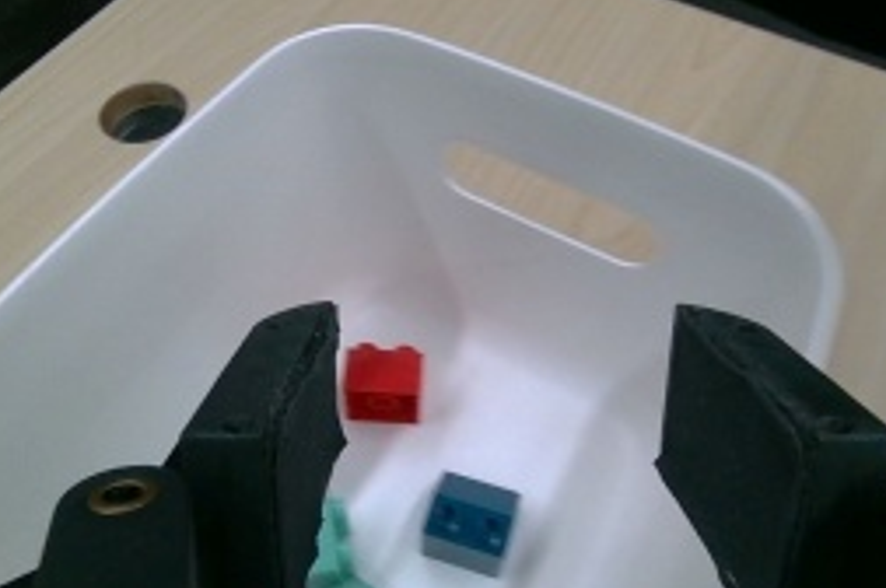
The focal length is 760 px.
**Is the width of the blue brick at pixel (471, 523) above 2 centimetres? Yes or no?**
Yes

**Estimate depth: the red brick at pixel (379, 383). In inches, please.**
12.3 inches

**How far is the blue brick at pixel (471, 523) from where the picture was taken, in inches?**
10.9 inches

